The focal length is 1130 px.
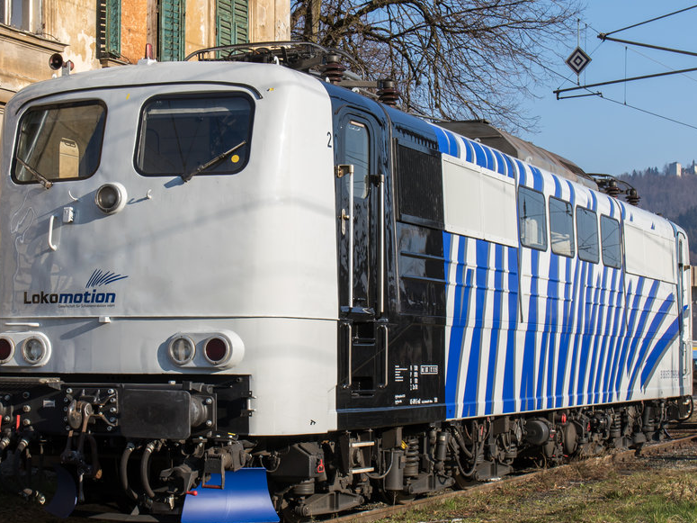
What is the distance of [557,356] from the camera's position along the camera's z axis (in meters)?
12.8

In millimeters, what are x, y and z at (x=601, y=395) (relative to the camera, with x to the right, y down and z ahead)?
(3207, 1706, 14540)

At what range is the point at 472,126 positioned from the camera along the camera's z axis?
13.3 m

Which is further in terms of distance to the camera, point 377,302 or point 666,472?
point 666,472

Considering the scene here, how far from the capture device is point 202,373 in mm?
7554

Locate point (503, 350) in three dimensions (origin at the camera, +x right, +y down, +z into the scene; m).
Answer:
(1.53, 0.89, 11.32)

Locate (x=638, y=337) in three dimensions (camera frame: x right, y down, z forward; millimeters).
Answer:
(4006, 1050, 15901)

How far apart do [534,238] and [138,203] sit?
5427 millimetres

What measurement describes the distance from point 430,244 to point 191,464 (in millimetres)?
3225

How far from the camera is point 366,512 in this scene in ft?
31.4

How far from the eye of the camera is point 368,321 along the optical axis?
8632 mm

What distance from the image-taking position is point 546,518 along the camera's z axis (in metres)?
9.66

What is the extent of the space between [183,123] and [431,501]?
4.47 m

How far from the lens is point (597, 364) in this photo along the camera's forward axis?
14215 mm

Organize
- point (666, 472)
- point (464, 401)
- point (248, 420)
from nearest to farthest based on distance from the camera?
point (248, 420) < point (464, 401) < point (666, 472)

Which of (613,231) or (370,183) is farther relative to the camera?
(613,231)

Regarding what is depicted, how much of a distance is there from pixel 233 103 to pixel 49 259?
5.73 ft

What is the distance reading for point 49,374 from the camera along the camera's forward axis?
26.1ft

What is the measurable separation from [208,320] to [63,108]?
2125 millimetres

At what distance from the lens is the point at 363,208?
341 inches

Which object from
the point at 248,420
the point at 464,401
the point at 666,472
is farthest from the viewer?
the point at 666,472

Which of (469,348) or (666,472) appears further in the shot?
(666,472)

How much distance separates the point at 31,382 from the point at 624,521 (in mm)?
4943
